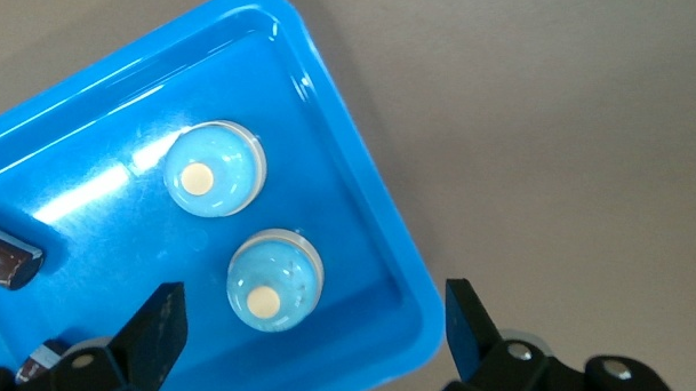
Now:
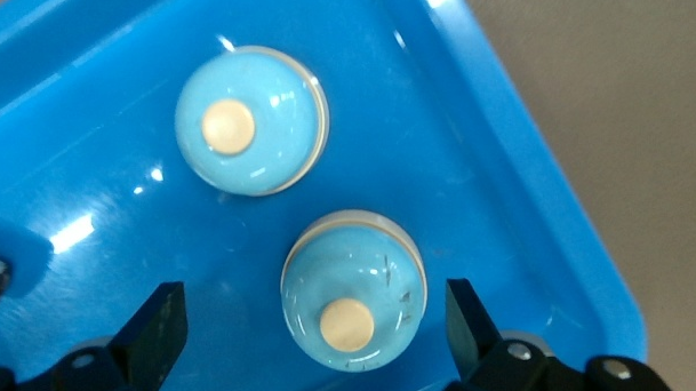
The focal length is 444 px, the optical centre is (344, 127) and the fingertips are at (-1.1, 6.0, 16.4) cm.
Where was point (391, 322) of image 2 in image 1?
[292, 302]
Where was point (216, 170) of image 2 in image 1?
[189, 203]
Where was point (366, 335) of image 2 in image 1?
[274, 309]
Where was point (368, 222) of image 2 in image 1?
[286, 238]
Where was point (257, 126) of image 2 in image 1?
[215, 177]
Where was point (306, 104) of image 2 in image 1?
[248, 160]
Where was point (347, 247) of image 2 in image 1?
[270, 254]
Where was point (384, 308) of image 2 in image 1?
[287, 293]
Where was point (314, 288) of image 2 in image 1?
[247, 279]
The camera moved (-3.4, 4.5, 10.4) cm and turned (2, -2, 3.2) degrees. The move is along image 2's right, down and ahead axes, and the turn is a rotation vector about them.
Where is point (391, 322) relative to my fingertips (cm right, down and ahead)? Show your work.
Match in image 1: (292, 302)
Lens distortion: small
Without the rotation = (292, 302) rotated by (-2, 2, -3.2) degrees = (317, 322)
Disparity in x = 317 − 391 = -74 px
Pixels from centre = 317 − 344 = -27 px
Depth = (focal length × move right − pixels from centre × move ahead) / disparity = (444 × (-3.4) − (-27) × 10.4) / (-74) = (-1509.6 − (-280.8)) / (-74) = -1228.8 / (-74) = 16.6 cm
Right of the camera = (x − centre x) × depth / focal length = (391 − 344) × 16.6 / 444 = 1.8 cm
Down from the camera = (y − centre y) × depth / focal length = (322 − 127) × 16.6 / 444 = 7.3 cm
From the fingertips = (right, down, depth) − fingertips = (1.8, 7.3, 16.6) − (-1.1, 6.0, 16.4) = (2.9, 1.3, 0.2) cm
If I closed now, would that point be between the fingertips? maybe
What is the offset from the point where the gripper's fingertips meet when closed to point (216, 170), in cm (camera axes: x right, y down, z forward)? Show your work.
Match in image 1: (189, 203)
Lens distortion: small
Without the rotation = (189, 203) rotated by (-2, 2, -3.2) degrees = (210, 226)
Disparity in y = 226 − 170 = 56 px
Pixels from centre = 226 − 127 = 99 px
Depth = (focal length × move down − pixels from centre × move ahead) / disparity = (444 × 4.5 − 99 × 10.4) / 56 = (1998 − 1029.6) / 56 = 968.4 / 56 = 17.3 cm
Right of the camera = (x − centre x) × depth / focal length = (216 − 344) × 17.3 / 444 = -5.0 cm
Down from the camera = (y − centre y) × depth / focal length = (170 − 127) × 17.3 / 444 = 1.7 cm
From the fingertips = (right, down, depth) − fingertips = (-5.0, 1.7, 17.3) − (-1.1, 6.0, 16.4) = (-3.9, -4.3, 0.9) cm
If I closed now, would that point be between the fingertips? no
